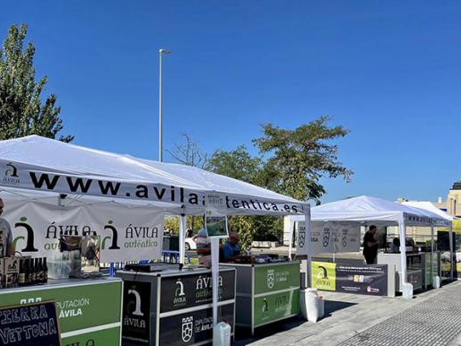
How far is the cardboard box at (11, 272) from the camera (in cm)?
421.5
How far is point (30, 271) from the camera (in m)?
4.406
